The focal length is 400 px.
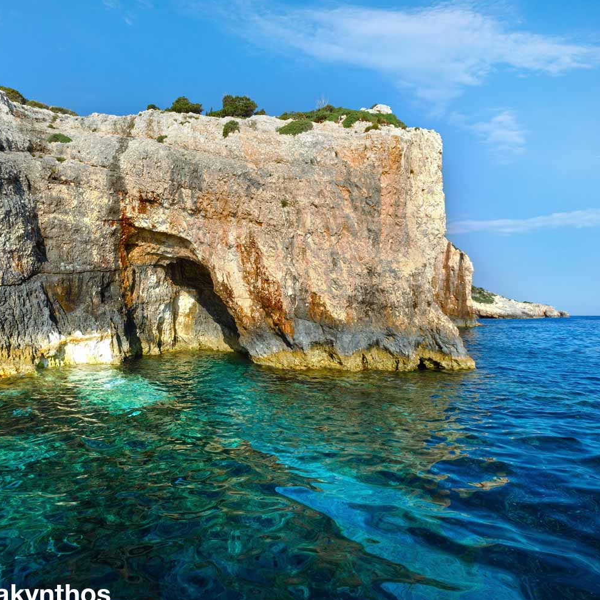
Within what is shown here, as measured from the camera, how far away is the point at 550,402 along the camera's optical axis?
16077 mm

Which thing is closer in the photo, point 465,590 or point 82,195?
point 465,590

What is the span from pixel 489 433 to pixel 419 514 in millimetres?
5689

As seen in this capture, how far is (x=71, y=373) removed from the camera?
1860cm

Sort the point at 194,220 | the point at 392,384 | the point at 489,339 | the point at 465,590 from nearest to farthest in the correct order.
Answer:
the point at 465,590 → the point at 392,384 → the point at 194,220 → the point at 489,339

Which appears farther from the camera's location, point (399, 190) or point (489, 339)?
point (489, 339)

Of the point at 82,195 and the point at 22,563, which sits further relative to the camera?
the point at 82,195

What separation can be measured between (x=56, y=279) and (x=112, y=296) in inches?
117

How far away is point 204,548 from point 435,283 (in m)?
53.0

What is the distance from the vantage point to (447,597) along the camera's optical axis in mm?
5625

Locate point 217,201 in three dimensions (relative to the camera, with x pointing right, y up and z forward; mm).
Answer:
(-4813, 5741, 22762)

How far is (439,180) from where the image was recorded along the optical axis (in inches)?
1105

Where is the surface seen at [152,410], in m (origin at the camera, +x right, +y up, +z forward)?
(-5.24, -3.91, 14.03)

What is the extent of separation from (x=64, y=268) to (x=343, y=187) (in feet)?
53.0

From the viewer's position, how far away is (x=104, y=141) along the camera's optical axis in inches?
872

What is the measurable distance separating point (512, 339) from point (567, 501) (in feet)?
128

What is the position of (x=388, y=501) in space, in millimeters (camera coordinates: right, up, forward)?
(1791, -4095, 8151)

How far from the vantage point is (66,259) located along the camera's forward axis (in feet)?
67.0

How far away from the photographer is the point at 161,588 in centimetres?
569

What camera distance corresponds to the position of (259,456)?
1037 cm

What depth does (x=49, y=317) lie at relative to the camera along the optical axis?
1944cm

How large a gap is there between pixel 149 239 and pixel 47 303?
6.47m

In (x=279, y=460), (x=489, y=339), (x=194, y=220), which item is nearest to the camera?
(x=279, y=460)
